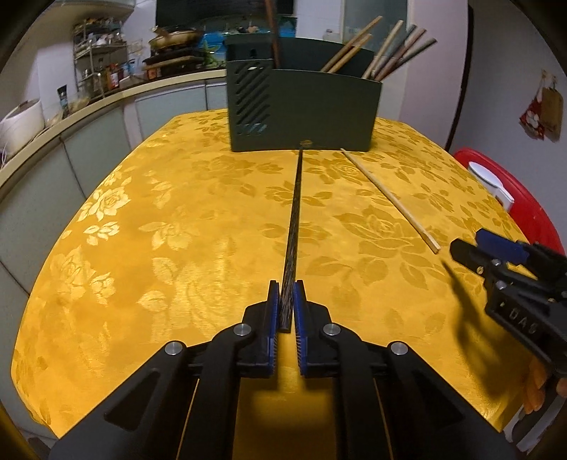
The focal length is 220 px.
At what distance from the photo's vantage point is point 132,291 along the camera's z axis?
0.405 feet

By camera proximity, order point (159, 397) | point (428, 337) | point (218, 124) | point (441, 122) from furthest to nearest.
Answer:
point (441, 122), point (218, 124), point (428, 337), point (159, 397)

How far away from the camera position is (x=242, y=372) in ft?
0.21

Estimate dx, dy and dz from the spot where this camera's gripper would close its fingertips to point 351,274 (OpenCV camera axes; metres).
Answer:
(0.047, -0.008, 0.014)

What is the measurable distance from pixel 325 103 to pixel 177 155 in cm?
22.0

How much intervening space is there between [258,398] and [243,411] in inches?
0.43

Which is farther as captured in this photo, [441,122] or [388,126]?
[441,122]

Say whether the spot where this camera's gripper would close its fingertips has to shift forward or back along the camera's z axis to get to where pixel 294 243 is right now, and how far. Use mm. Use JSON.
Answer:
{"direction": "forward", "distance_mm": 31}

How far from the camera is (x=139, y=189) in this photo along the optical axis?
213mm

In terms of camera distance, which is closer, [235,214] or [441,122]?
[235,214]

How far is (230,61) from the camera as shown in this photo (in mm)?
191

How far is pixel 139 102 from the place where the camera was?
719 millimetres

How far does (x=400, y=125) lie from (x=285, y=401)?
65.0 cm

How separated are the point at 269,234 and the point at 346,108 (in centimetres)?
21.2

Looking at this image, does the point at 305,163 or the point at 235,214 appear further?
the point at 305,163

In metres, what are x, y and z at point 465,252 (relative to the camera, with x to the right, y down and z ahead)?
(0.135, 0.013, 0.120)

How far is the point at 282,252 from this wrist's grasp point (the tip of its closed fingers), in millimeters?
34

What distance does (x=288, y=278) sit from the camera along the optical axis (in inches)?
5.47

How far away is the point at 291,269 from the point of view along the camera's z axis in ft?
0.47

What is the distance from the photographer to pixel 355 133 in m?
0.28

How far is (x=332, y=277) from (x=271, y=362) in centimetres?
8.6

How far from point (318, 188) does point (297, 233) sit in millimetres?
71

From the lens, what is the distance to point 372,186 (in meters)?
0.23

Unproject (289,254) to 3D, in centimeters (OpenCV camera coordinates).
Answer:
(0.5, 1.3, 15.4)

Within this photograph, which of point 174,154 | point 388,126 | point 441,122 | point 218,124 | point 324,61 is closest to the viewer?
point 324,61

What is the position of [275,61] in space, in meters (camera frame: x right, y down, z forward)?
(-0.009, -0.224, 0.217)

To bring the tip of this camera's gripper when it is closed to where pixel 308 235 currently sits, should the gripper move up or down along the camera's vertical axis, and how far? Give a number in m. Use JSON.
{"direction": "up", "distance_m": 0.034}
